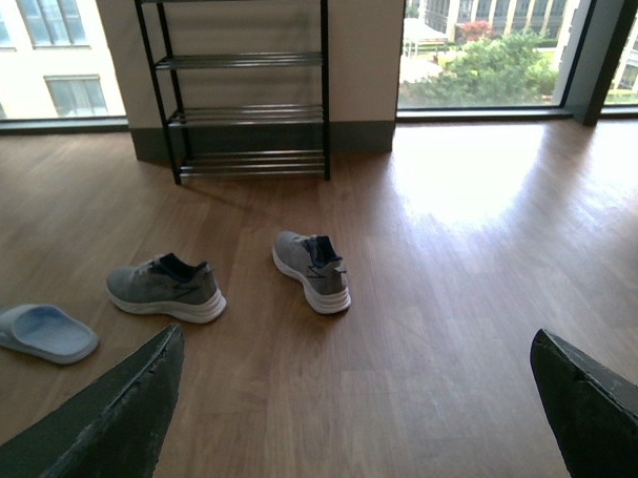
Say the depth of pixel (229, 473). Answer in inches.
Pixel (229, 473) sits about 22.6 inches away.

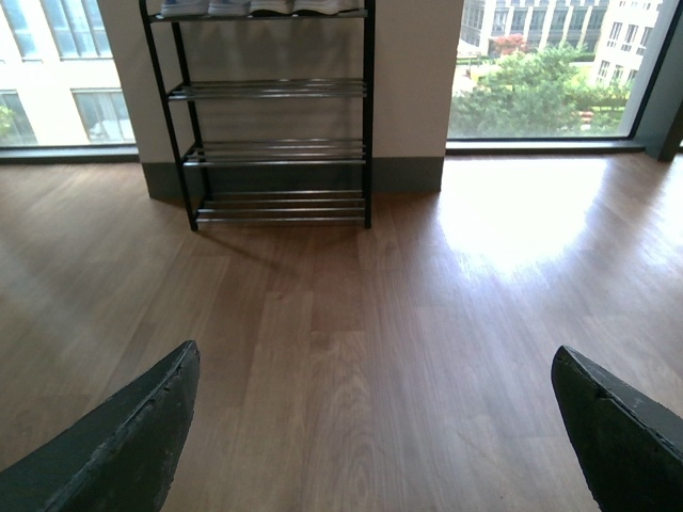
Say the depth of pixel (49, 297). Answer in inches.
Pixel (49, 297) sits about 36.7 inches away.

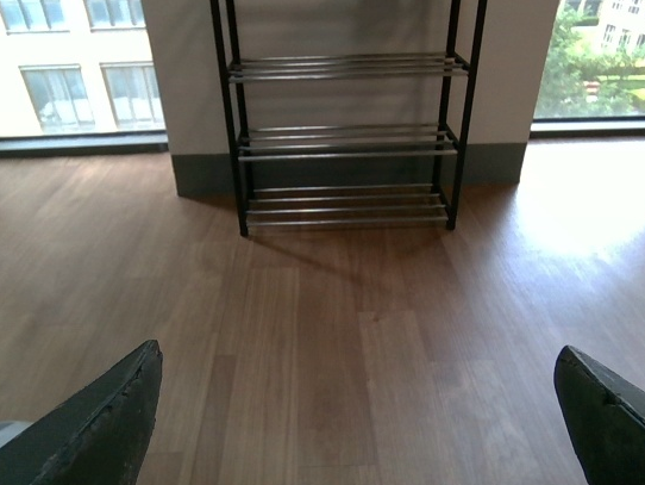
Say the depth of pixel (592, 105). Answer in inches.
Pixel (592, 105) sits about 62.0 inches away.

